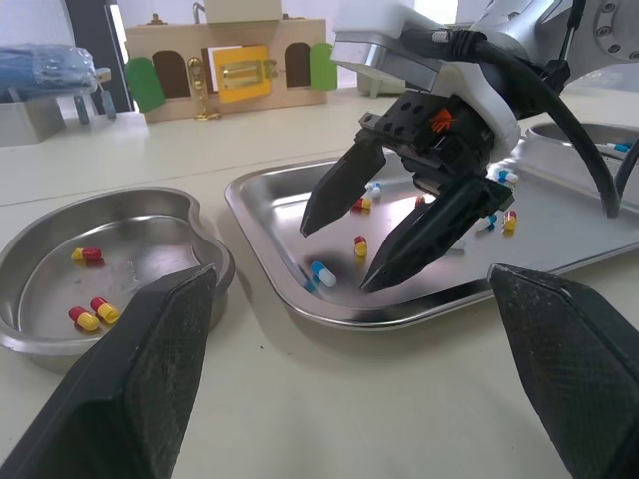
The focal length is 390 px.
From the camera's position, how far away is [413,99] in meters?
0.20

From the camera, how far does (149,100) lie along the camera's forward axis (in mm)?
562

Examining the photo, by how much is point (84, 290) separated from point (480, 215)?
0.728 feet

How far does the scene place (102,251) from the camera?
10.26 inches

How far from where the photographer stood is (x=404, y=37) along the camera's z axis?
0.15 m

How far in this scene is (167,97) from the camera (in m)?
0.58

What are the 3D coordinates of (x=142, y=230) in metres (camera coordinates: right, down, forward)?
(-0.133, -0.008, 0.280)

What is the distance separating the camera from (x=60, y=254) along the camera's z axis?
25.1 centimetres

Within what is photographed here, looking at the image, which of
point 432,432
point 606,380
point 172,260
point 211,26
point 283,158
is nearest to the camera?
point 606,380

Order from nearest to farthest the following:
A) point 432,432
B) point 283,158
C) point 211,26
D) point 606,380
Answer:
point 606,380
point 432,432
point 283,158
point 211,26

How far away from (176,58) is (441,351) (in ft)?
1.88

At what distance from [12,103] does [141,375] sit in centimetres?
59.0

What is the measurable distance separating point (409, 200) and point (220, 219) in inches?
6.04

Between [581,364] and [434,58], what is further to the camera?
[434,58]

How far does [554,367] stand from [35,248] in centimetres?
28.2

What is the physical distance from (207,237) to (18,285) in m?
0.11

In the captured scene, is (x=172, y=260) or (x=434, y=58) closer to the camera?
(x=434, y=58)

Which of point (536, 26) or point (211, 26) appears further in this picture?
point (211, 26)

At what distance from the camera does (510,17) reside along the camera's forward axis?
0.20 metres

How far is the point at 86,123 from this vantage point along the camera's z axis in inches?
23.52

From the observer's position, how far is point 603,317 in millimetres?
68

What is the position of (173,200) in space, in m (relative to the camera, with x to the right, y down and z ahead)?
(-0.115, -0.031, 0.291)

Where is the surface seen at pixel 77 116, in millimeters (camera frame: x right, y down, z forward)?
(-408, -204, 629)
